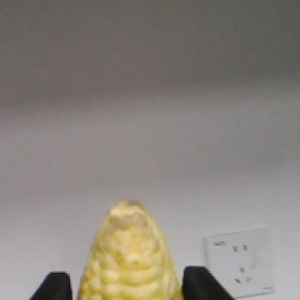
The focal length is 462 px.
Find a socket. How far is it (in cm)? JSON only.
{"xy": [238, 261], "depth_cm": 61.2}
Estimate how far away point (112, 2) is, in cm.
59.4
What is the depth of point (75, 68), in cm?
59.7
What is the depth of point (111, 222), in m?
0.112
